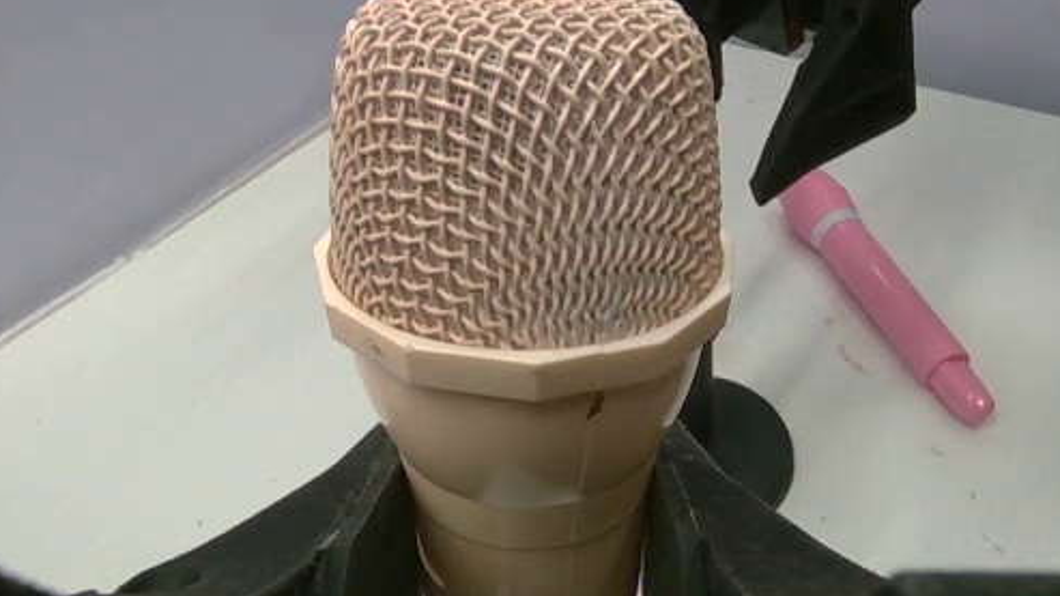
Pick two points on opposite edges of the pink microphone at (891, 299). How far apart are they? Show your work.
Actual span: about 3.2 cm
Edge pixels: (871, 317), (911, 283)
Apparent span = sqrt((911 - 871)^2 + (317 - 283)^2) = 52 px
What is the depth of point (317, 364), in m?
0.59
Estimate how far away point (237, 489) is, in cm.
52.0
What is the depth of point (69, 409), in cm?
58.4
